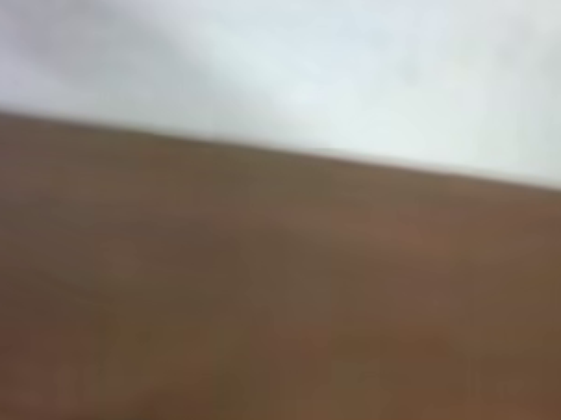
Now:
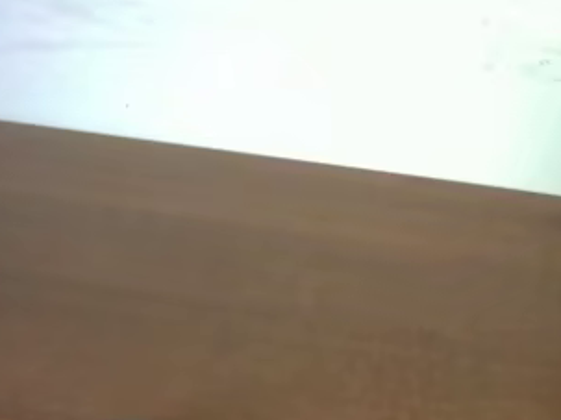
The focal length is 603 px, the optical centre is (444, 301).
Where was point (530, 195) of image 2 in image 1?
[545, 190]
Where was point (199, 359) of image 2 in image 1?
[216, 359]
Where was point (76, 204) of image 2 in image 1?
[96, 198]
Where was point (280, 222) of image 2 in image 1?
[295, 218]
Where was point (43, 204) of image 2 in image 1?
[64, 198]
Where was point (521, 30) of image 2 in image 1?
[538, 25]
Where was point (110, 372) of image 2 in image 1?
[130, 371]
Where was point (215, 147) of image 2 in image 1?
[232, 138]
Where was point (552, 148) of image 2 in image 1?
out of view
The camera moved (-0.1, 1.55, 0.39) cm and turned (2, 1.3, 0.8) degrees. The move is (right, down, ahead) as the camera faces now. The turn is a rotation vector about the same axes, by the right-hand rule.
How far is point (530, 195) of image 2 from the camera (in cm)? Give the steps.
Same point in image 1: (545, 190)
Lens distortion: small
With the camera's turn undone = (545, 190) rotated by (-2, -1.3, -0.8) degrees = (529, 211)
Parallax in y = 211 − 195 = 16 px
Pixels from centre = 211 − 301 = -90 px
Depth = (focal length × move down − pixels from centre × move ahead) / parallax = (603 × 1.55 − (-90) × 0.39) / 16 = (934.65 − (-35.1)) / 16 = 969.75 / 16 = 60.6 cm
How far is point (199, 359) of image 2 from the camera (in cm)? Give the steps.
Same point in image 1: (216, 359)
Lens distortion: small
With the camera's turn undone = (216, 359) rotated by (-2, -1.3, -0.8) degrees = (200, 384)
Parallax in y = 384 − 359 = 25 px
Pixels from centre = 384 − 301 = 83 px
Depth = (focal length × move down − pixels from centre × move ahead) / parallax = (603 × 1.55 − 83 × 0.39) / 25 = (934.65 − 32.37) / 25 = 902.28 / 25 = 36.1 cm
